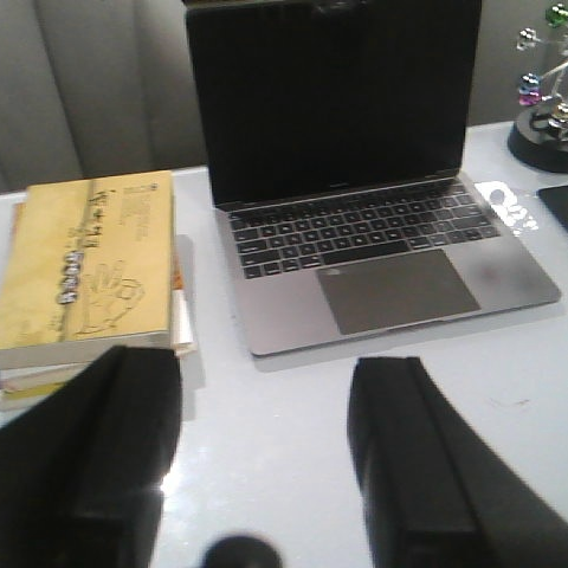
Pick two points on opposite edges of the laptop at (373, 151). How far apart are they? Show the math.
Actual size ≈ 29.4 cm
Opposite edges: (210, 182), (464, 135)
Apparent size = √((464 − 210)² + (182 − 135)²) = 258 px
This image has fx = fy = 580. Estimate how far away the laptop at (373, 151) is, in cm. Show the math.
Distance from the camera = focal length × actual size ÷ apparent size = 580 × 29.4 ÷ 258 = 66.1 cm
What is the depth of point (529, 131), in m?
0.710
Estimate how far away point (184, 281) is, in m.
0.584
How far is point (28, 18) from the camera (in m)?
0.832
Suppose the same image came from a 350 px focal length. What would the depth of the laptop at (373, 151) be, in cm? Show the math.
Distance from the camera = focal length × actual size ÷ apparent size = 350 × 29.4 ÷ 258 = 39.9 cm
